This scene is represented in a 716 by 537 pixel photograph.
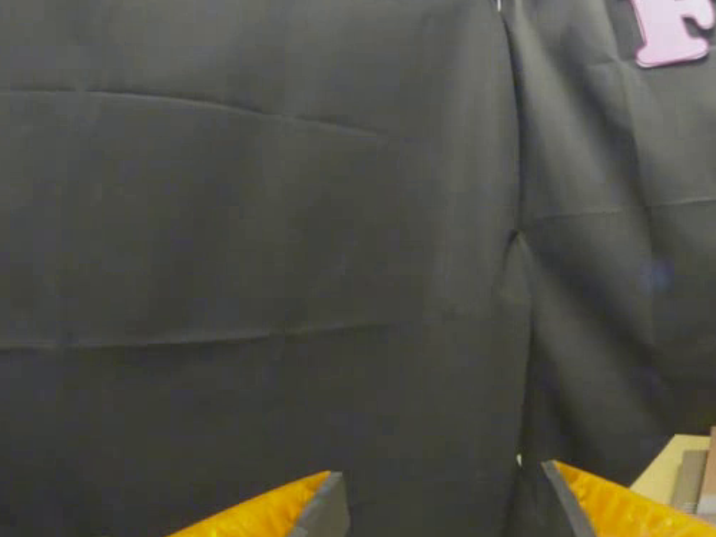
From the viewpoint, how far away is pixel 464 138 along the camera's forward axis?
38.65 inches

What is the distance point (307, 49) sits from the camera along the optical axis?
0.799 meters

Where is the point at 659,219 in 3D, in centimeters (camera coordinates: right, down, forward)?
(61.1, -11.0, 78.5)

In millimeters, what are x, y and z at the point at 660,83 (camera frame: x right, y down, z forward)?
(652, -469, 771)

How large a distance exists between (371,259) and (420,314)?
15.7cm

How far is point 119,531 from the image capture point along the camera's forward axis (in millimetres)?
557

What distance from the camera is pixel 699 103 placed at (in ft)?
2.316

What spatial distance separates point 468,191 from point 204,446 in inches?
30.73

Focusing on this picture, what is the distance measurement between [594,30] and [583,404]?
1.043 m

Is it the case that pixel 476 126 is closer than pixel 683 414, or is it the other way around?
pixel 683 414

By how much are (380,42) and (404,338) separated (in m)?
0.713

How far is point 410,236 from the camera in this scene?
884 mm

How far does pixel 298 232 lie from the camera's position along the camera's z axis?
0.777 metres

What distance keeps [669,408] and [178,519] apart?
975mm

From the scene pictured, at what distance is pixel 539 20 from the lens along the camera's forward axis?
101.9 centimetres

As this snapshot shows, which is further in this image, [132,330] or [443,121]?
[443,121]

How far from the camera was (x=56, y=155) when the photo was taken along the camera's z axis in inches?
22.58

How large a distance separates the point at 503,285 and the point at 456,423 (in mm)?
361

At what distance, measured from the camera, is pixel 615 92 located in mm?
858

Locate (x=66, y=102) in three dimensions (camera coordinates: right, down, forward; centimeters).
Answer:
(-47.6, -28.0, 57.2)
